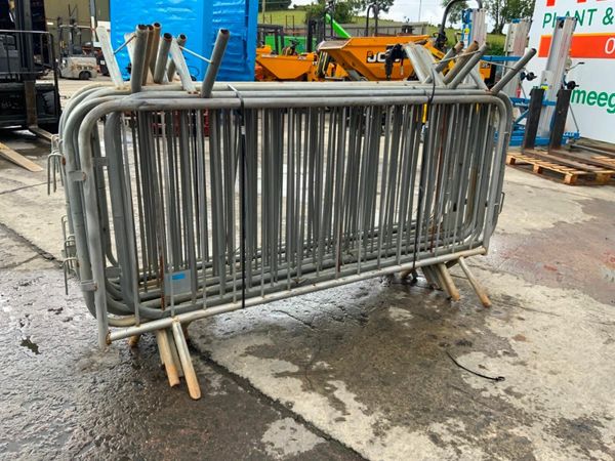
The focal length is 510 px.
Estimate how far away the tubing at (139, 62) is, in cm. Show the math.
Edges: (141, 24), (136, 92)
True size: about 24.2 cm
Size in pixels = sqrt((141 - 136)^2 + (92 - 24)^2) = 68 px
Distance from the camera = focal length * true size / size in pixels = 510 * 24.2 / 68 = 181.5 cm
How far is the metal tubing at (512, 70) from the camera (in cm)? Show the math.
Edges: (534, 48), (492, 92)
True size: about 32.7 cm
Size in pixels = sqrt((534 - 492)^2 + (92 - 48)^2) = 61 px
Distance from the camera = focal length * true size / size in pixels = 510 * 32.7 / 61 = 273.4 cm
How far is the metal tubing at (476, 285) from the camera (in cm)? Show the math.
Edges: (459, 257), (489, 307)
True size: about 34.0 cm
Size in pixels = sqrt((489 - 459)^2 + (307 - 257)^2) = 58 px
Distance from the camera = focal length * true size / size in pixels = 510 * 34.0 / 58 = 299.0 cm
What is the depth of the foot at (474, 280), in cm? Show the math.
Edges: (460, 258), (489, 307)
True size: about 33.8 cm
Size in pixels = sqrt((489 - 460)^2 + (307 - 258)^2) = 57 px
Distance from the camera = focal length * true size / size in pixels = 510 * 33.8 / 57 = 302.4 cm
